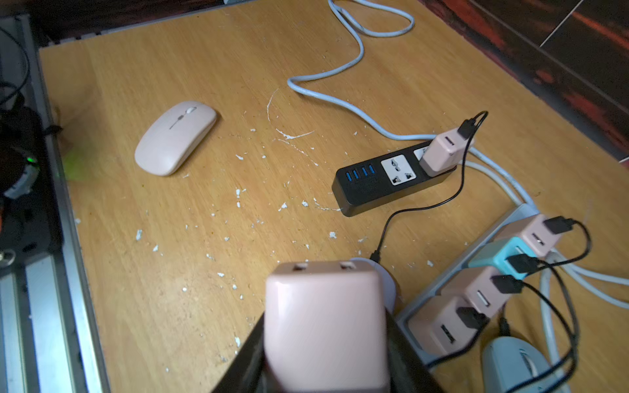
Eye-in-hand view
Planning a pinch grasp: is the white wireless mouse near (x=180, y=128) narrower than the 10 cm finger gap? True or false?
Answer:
true
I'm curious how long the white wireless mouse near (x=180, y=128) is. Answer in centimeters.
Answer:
around 10.6 cm
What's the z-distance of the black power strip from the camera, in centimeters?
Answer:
around 26.0 cm
